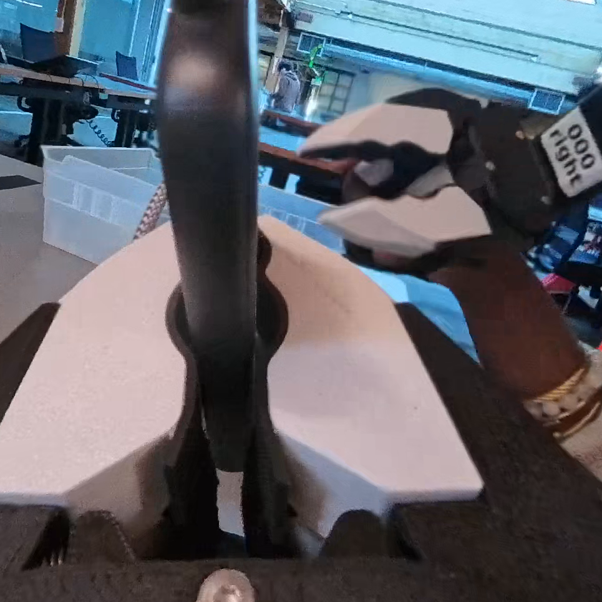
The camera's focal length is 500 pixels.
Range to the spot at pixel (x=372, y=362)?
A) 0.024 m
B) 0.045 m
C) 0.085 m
C
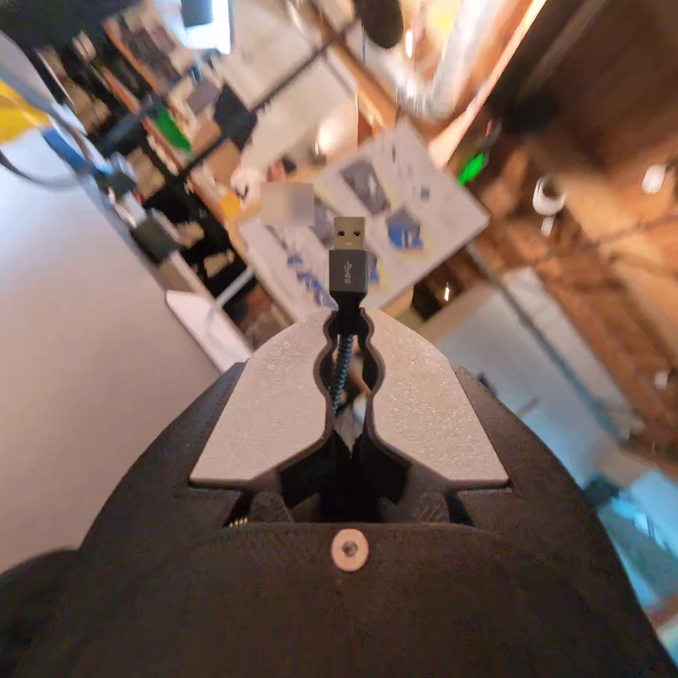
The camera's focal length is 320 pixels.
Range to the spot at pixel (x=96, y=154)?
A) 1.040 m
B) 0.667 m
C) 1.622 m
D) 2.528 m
B
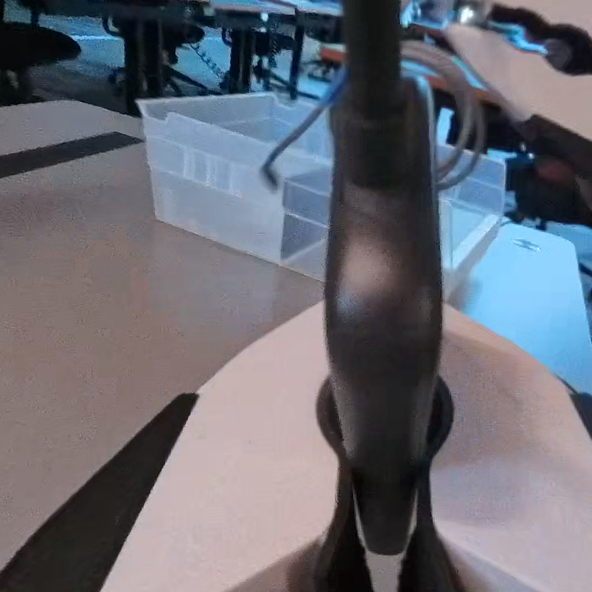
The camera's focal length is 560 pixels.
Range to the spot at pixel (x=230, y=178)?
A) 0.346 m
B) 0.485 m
B
